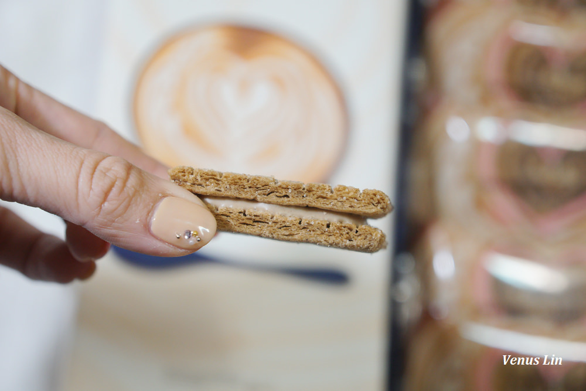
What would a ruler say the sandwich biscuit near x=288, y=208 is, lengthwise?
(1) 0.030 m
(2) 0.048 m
2

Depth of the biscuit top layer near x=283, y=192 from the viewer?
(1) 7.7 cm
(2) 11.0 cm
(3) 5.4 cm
2

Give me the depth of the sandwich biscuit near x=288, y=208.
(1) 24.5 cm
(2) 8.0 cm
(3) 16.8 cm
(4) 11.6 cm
4

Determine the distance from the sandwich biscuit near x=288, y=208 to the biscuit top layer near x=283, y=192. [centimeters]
0.7 cm.

